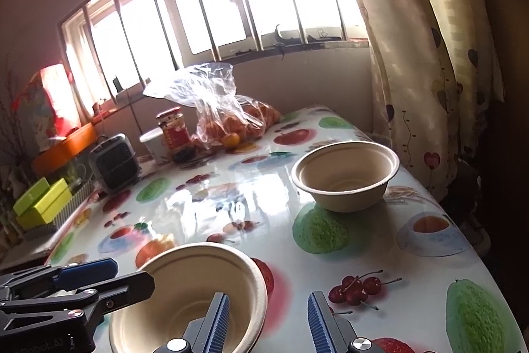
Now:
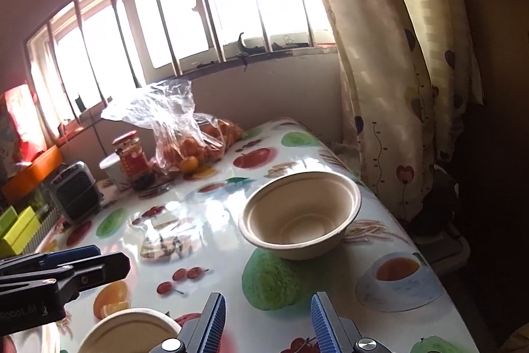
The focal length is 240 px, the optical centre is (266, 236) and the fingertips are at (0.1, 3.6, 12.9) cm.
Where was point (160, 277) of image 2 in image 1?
[209, 230]
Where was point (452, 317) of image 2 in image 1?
[480, 267]
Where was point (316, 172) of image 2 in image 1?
[357, 142]
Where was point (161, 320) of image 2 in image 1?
[225, 251]
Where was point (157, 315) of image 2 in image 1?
[220, 246]
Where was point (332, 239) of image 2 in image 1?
[377, 189]
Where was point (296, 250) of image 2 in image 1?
[345, 198]
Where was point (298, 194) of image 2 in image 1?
[341, 162]
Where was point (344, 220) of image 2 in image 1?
[387, 175]
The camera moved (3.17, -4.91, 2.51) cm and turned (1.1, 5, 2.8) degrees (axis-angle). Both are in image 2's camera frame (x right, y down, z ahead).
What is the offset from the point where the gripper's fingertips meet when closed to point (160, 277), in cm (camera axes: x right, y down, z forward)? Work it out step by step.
Same point in image 1: (209, 230)
Lens distortion: too large to triangulate
Depth by eye ≈ 27.8 cm
Right of the camera ≈ -13.3 cm
Down from the camera ≈ 5.1 cm
Offset = (right, down, depth) - fingertips = (-13.3, 5.1, 27.8) - (0.1, 3.6, 12.9) = (-13.4, 1.5, 14.9) cm
If I closed now, would that point be between the fingertips? no
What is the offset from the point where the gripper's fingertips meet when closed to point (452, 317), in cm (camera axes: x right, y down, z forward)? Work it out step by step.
Same point in image 1: (480, 267)
Lens distortion: too large to triangulate
Depth by eye ≈ 15.7 cm
Right of the camera ≈ 16.7 cm
Down from the camera ≈ 7.3 cm
Offset = (right, down, depth) - fingertips = (16.7, 7.3, 15.7) - (0.1, 3.6, 12.9) = (16.6, 3.7, 2.8) cm
If I closed now, would that point be between the fingertips? no
